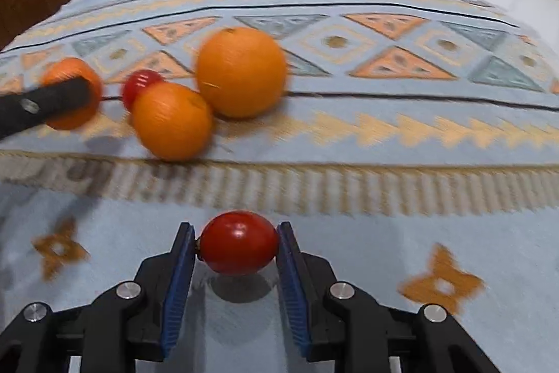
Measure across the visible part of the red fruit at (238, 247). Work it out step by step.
Actual span ≈ 2.5 cm
Edges: (238, 210), (238, 275)
Span in pixels = 275 − 210 = 65 px
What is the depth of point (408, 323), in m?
0.07
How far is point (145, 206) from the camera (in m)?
0.17
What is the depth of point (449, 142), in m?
0.16
